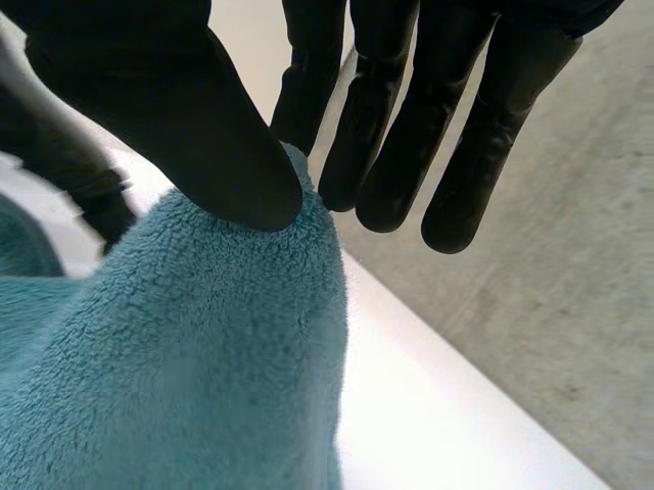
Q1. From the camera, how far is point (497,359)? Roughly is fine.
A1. Approximately 692 millimeters

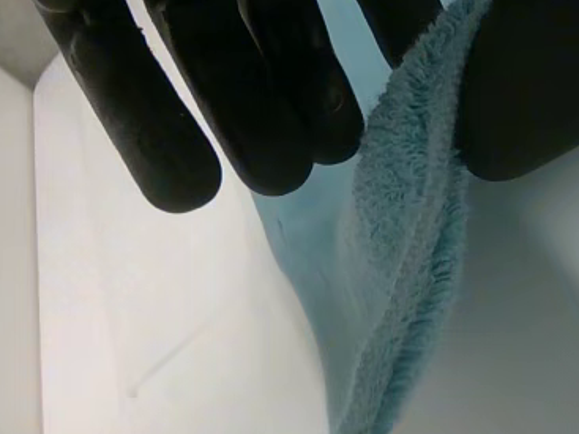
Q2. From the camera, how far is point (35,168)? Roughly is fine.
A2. Approximately 625 millimeters

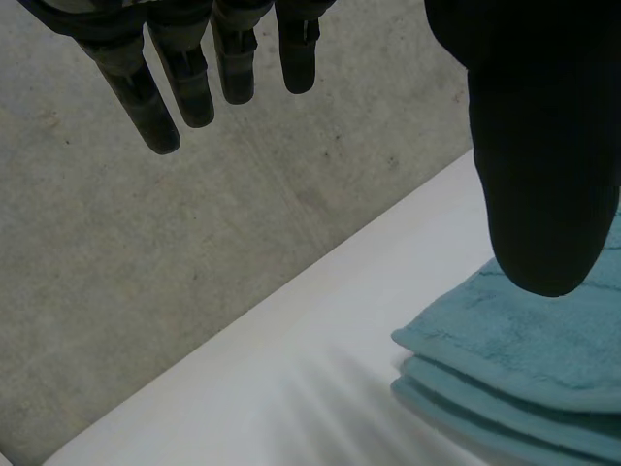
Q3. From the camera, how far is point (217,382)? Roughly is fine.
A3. Approximately 492 millimeters

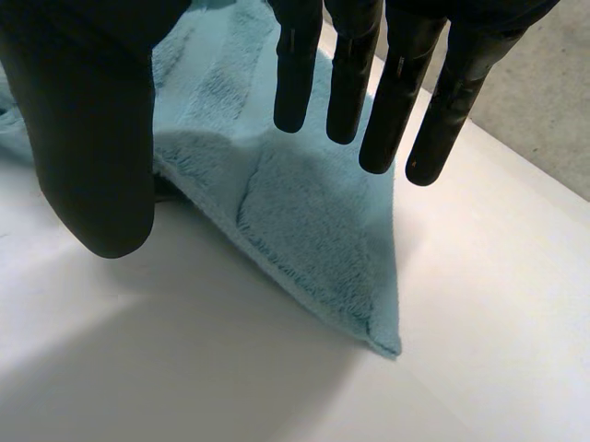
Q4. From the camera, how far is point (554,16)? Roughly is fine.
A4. Approximately 487 millimeters

